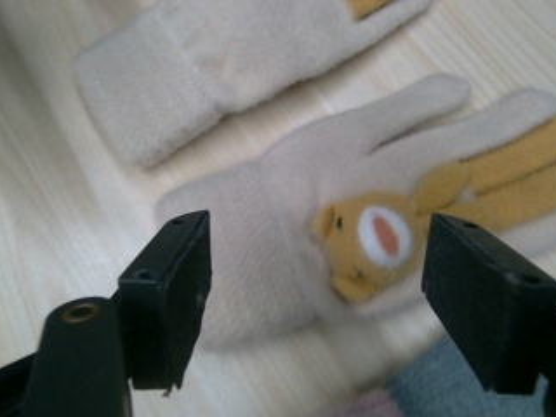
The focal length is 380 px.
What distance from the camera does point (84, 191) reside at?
0.187 m

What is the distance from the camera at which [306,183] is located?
0.177 m

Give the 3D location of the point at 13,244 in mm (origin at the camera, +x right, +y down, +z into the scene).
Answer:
(-127, 17, 181)

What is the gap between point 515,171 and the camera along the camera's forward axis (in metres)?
0.166

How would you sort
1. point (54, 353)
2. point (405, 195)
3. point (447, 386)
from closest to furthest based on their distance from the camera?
1. point (54, 353)
2. point (447, 386)
3. point (405, 195)

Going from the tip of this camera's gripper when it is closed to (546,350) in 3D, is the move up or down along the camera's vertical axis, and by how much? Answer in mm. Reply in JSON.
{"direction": "down", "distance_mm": 19}

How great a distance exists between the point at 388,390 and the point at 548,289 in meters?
0.098

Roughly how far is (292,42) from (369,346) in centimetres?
14.7

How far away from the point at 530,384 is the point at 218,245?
12.3 cm

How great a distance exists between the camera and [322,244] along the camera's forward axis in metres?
0.161

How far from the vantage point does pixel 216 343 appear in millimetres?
159

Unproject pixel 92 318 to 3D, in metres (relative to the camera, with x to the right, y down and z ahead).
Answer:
(-0.031, 0.019, 0.064)

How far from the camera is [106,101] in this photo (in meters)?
0.187

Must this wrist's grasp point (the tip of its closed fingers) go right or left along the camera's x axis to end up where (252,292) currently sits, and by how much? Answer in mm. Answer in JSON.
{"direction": "left", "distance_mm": 20}

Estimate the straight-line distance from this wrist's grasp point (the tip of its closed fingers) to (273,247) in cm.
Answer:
5.6

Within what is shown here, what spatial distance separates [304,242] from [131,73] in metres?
0.120

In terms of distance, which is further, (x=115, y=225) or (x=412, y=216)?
(x=115, y=225)

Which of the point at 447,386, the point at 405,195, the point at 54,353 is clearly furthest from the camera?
the point at 405,195

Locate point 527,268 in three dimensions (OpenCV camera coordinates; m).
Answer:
(0.047, 0.011, 0.070)

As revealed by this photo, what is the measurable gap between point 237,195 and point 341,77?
8.4 cm

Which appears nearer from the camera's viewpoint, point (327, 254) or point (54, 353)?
point (54, 353)

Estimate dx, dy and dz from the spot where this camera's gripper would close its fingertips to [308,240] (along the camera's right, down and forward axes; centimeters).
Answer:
(0.4, 0.8, 5.3)

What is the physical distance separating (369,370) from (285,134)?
11.4 centimetres

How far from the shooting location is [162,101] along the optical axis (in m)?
0.183

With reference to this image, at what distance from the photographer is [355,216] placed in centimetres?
15.2

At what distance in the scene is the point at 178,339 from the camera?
7.4 centimetres

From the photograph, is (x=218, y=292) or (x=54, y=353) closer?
(x=54, y=353)
